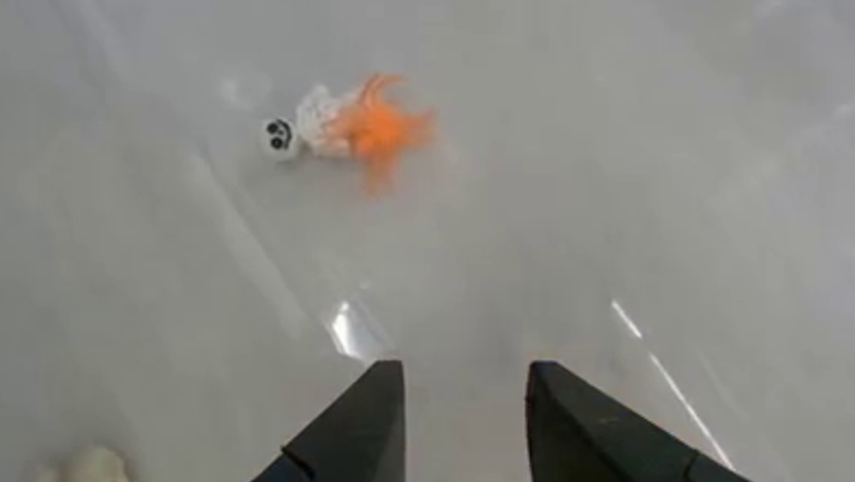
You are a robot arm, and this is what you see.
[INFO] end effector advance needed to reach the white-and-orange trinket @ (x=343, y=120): 10.9 centimeters
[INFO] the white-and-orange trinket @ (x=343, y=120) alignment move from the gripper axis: Left 3.1 centimeters, then up 2.8 centimeters
